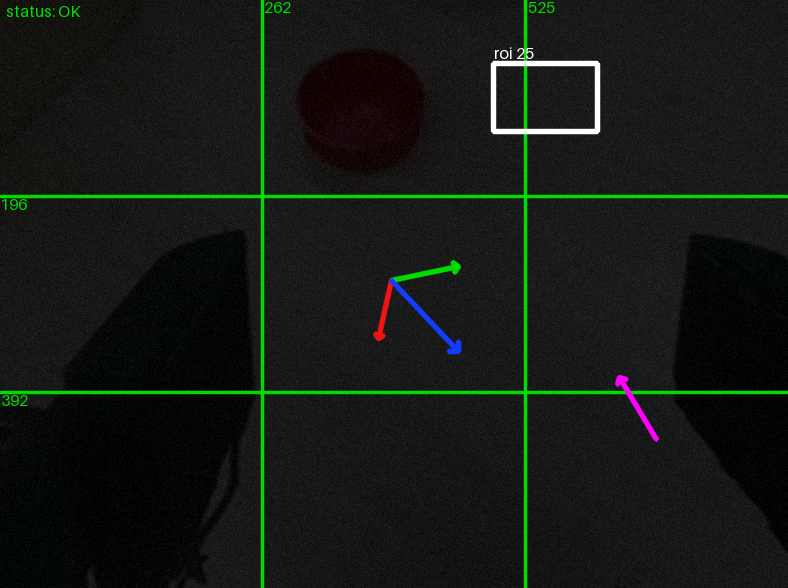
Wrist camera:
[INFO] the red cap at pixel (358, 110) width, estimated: 3.3cm
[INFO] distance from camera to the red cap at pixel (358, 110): 20.4cm
